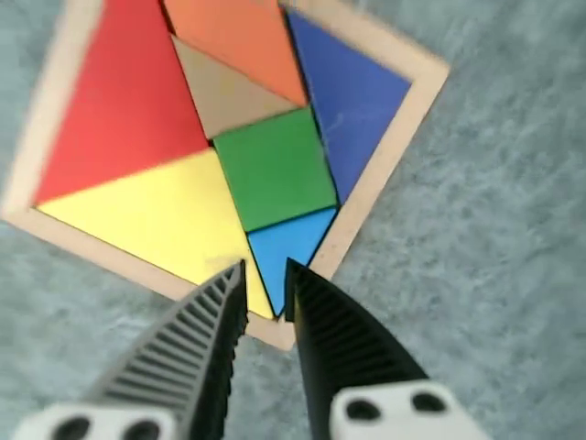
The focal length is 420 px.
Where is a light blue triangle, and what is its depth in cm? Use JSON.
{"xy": [294, 238], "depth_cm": 15.3}
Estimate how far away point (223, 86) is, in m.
0.14
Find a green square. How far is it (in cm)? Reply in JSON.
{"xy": [271, 158], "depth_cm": 14.4}
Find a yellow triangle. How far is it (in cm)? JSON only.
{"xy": [169, 214], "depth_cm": 15.1}
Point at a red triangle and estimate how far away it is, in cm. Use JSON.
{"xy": [131, 121], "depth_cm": 14.2}
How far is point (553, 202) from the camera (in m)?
0.16
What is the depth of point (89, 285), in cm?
17.0
